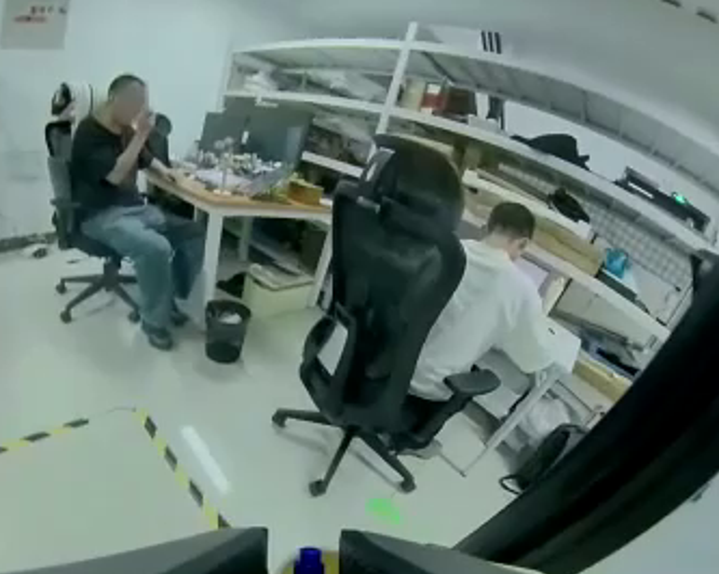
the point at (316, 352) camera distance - 40.8 inches
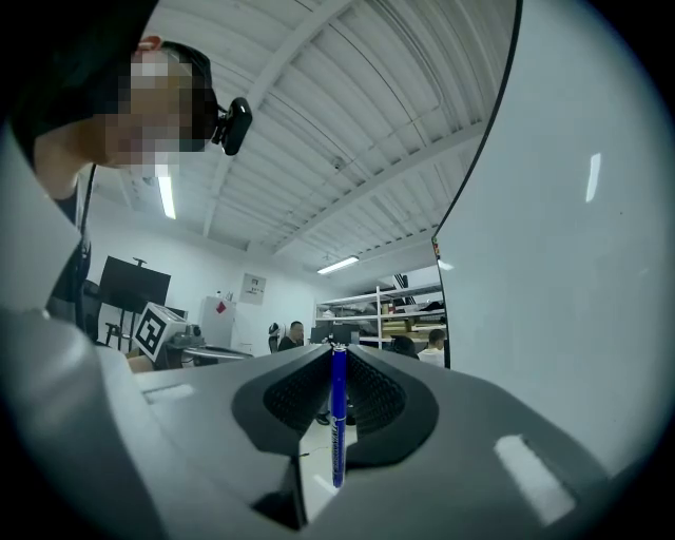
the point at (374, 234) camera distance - 112.4 inches
